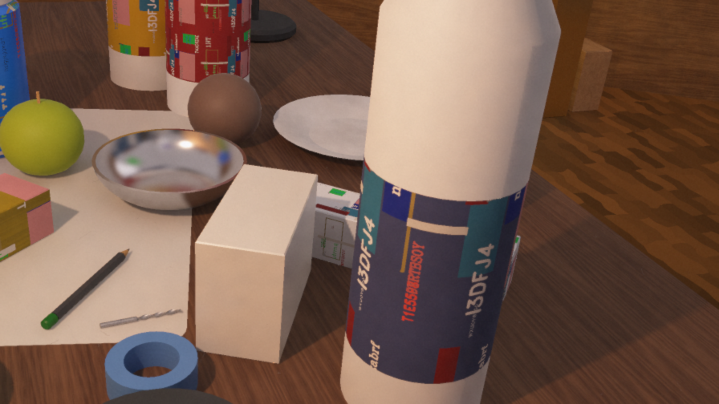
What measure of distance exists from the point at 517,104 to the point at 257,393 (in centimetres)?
23.6

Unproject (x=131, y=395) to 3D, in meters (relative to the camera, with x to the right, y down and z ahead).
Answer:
(-0.124, 0.105, 0.426)

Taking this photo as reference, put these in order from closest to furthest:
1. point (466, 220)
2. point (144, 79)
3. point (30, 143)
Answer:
point (466, 220) → point (30, 143) → point (144, 79)

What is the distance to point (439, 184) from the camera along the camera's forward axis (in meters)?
0.376

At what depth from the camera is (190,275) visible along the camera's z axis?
574 millimetres

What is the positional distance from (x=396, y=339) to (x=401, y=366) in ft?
0.058

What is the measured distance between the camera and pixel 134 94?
87.3 centimetres

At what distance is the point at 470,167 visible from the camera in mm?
371

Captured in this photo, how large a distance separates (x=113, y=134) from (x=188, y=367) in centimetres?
38.4

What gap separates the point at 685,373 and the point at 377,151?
0.938ft

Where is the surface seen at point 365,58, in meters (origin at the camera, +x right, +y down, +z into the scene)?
(0.008, -0.194, 1.062)

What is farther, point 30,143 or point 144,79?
point 144,79

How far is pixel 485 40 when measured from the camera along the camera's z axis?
1.124 ft

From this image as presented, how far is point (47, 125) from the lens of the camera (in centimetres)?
65.2

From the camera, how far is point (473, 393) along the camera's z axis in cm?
45.4

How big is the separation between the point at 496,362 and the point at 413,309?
133 mm

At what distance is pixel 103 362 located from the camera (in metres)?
0.483

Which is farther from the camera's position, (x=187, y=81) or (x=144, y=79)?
(x=144, y=79)

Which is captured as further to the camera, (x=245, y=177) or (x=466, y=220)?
(x=245, y=177)

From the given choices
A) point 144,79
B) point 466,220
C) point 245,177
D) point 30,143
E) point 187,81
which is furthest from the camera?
point 144,79

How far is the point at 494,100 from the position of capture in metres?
0.356

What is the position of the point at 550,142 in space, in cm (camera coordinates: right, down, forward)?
(68.3, -21.4, 281.6)

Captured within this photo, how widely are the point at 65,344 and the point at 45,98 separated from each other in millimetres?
427
